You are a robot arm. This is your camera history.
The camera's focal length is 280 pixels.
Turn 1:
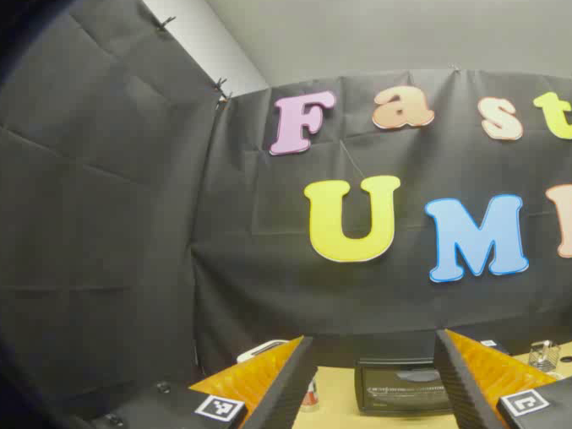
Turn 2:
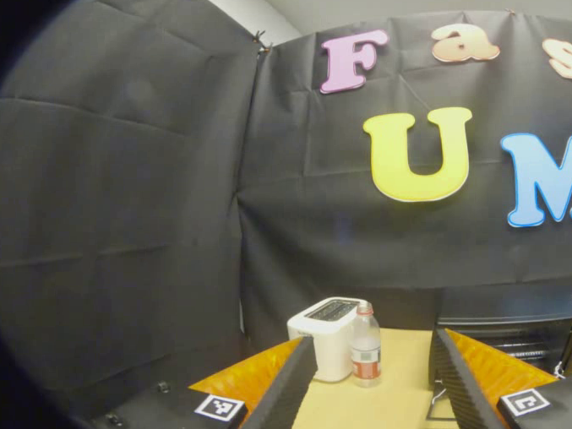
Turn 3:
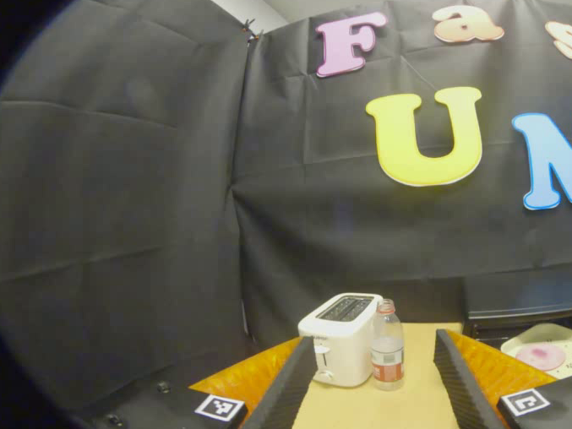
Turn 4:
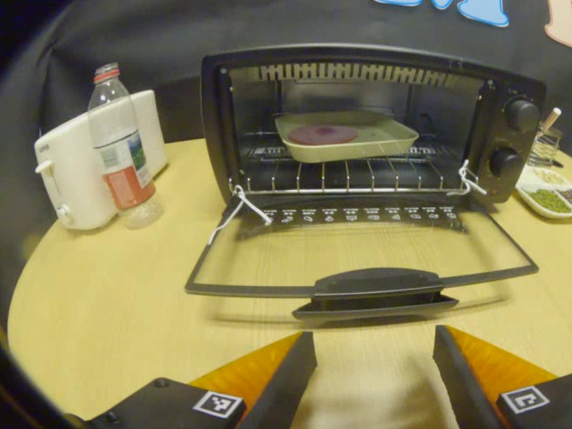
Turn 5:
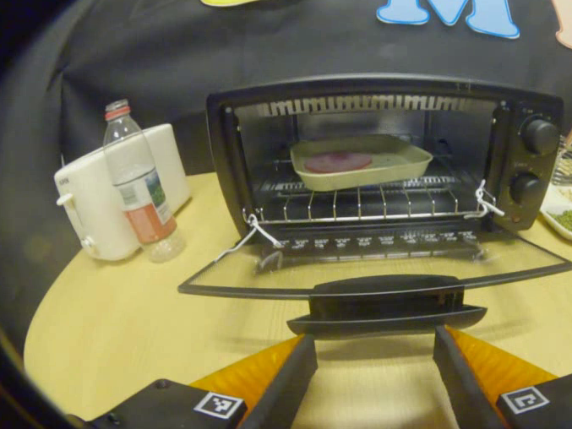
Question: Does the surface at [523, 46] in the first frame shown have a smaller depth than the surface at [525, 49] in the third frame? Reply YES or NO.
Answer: NO

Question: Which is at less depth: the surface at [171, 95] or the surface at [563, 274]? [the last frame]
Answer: surface at [563, 274]

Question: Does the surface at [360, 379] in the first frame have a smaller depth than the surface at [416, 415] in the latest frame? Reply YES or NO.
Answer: NO

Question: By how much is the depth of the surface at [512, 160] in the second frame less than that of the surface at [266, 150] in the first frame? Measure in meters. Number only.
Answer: 0.654

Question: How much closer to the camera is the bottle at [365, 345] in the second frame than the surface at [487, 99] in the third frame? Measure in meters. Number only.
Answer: 0.112

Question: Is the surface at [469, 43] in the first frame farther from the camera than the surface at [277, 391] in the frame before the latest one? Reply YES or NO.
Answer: YES

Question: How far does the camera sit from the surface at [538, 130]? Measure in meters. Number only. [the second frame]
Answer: 0.513

